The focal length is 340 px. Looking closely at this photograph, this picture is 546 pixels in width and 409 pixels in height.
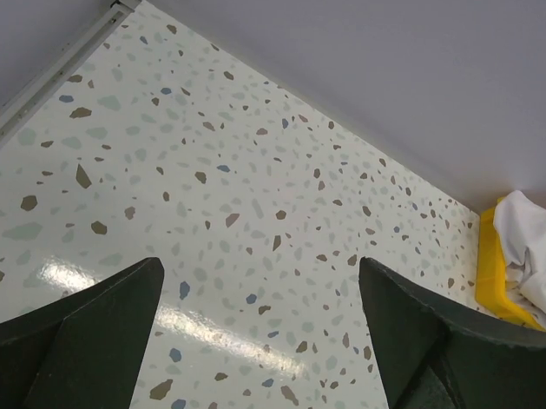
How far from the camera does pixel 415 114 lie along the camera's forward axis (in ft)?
2.049

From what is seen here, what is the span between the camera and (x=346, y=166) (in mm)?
618

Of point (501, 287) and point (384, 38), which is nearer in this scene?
point (384, 38)

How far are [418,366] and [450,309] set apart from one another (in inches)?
0.67

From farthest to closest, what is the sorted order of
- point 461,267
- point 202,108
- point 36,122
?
1. point 461,267
2. point 202,108
3. point 36,122

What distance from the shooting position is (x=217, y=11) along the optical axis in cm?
57.3

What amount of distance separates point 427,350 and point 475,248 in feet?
2.387

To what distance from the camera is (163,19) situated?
55.7 centimetres

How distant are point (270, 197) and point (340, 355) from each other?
249 mm

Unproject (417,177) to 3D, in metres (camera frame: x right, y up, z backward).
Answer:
(0.302, 0.056, -0.698)

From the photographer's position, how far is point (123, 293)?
0.110 meters

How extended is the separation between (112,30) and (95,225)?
307 mm

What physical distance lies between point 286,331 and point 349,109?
43.0cm

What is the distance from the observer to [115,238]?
1.316 ft

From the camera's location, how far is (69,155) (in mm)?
413

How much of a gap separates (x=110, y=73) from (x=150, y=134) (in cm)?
10.6

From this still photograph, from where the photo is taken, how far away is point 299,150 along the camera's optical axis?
1.908ft

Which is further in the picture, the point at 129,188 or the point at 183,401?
the point at 129,188

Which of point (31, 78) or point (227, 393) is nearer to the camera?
point (227, 393)

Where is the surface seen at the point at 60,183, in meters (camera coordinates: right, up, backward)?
(-0.249, 0.024, -0.396)

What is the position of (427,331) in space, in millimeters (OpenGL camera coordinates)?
(38, -31, -82)

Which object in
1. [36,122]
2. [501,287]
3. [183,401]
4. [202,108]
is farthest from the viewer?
[501,287]

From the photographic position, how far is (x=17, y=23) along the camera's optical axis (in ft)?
1.279
